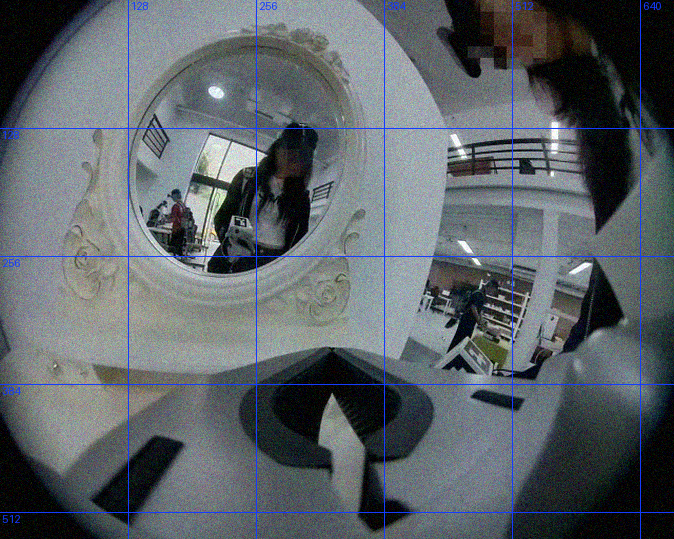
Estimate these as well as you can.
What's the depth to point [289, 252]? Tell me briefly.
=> Roughly 0.327m from the viewpoint.
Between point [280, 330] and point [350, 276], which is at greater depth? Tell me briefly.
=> Point [350, 276], it's more distant.
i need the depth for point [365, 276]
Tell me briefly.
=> 0.470m or so.
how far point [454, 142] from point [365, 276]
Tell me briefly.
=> Roughly 5.657m in a straight line.
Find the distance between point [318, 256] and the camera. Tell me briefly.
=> I'd say 0.345m.
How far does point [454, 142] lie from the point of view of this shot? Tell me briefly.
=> It's about 3.176m away.
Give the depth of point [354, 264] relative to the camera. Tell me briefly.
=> About 0.427m from the camera.
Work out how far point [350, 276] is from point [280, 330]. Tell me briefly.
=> approx 0.223m
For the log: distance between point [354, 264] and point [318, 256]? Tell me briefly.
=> Roughly 0.122m in a straight line.
